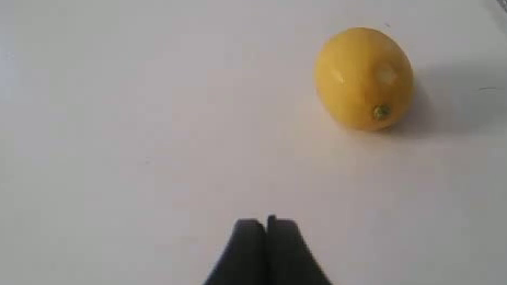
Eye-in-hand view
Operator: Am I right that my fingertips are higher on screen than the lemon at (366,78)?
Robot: No.
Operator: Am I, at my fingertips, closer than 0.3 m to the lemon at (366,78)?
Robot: Yes.
